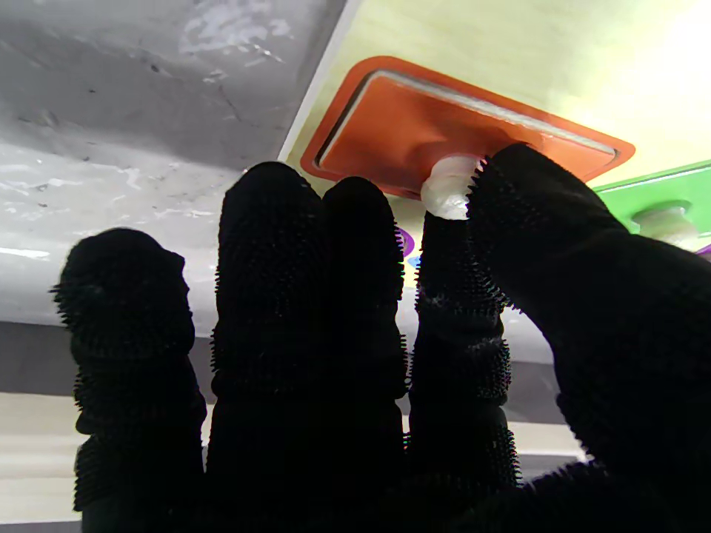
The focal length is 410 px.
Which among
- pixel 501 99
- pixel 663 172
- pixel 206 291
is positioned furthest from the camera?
pixel 206 291

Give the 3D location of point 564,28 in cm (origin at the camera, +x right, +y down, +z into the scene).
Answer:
(3.1, -3.5, 6.0)

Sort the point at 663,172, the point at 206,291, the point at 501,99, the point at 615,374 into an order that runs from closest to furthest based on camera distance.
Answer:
1. the point at 615,374
2. the point at 501,99
3. the point at 663,172
4. the point at 206,291

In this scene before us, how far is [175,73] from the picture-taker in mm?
70

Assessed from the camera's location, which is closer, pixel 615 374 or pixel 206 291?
pixel 615 374

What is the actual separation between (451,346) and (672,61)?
2.91 inches

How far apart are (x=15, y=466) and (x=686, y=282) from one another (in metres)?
0.441

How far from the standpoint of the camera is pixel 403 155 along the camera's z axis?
0.093 metres

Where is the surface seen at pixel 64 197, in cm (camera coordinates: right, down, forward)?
(-8.5, -2.0, 11.6)

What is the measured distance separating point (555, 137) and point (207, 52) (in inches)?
2.66

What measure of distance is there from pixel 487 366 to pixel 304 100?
82 mm

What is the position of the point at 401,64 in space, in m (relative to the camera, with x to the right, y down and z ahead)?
(0.008, -0.033, 0.066)

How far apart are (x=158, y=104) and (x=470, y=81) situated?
58 millimetres

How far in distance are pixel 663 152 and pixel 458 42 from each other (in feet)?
0.189

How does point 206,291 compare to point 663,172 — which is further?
point 206,291

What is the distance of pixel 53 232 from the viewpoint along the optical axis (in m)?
0.143

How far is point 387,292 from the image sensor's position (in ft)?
0.317

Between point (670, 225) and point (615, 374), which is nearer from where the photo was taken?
point (615, 374)

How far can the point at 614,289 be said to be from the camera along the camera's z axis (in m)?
0.055

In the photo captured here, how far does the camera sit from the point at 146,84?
0.239 feet

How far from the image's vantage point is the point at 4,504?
308 millimetres

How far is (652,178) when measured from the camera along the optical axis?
9.7cm

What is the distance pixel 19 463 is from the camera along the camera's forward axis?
317 millimetres
